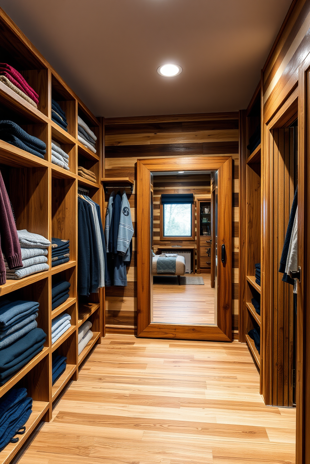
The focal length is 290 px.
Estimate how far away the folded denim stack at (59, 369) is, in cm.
220.5
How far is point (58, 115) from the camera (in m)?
2.17
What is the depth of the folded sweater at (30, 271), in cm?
163.6
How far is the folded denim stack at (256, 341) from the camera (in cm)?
269.5
